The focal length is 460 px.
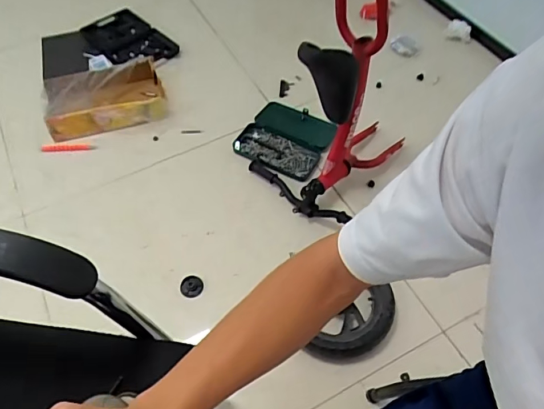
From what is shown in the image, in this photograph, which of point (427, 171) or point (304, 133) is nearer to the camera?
point (427, 171)

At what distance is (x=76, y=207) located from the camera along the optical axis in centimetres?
124.0

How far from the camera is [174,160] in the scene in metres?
1.354

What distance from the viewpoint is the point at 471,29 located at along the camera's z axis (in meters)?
1.648

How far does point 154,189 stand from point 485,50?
1301 mm

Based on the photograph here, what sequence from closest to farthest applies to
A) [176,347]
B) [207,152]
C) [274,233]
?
[176,347] < [274,233] < [207,152]

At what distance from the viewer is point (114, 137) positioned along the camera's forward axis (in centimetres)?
135.7

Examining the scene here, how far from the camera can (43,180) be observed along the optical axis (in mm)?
1303

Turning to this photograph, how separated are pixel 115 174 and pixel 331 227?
2.054 feet

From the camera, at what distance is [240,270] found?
115.9cm

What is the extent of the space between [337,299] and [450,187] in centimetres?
16.1

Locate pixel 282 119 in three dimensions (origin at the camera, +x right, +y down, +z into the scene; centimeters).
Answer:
(3.2, -25.8, 138.1)

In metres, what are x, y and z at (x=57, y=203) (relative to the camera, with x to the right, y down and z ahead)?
(-0.600, -0.002, 1.274)

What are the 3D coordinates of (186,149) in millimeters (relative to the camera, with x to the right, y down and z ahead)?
(-259, -166, 1374)

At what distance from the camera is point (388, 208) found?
0.378 m

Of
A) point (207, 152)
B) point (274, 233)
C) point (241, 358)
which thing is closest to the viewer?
point (241, 358)

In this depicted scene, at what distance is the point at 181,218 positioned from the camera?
1.214 metres

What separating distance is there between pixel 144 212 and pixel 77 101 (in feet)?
1.364

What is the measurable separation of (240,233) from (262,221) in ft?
0.219

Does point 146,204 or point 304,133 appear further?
point 304,133

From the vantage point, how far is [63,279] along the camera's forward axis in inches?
18.35

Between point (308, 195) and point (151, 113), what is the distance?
57.0 cm
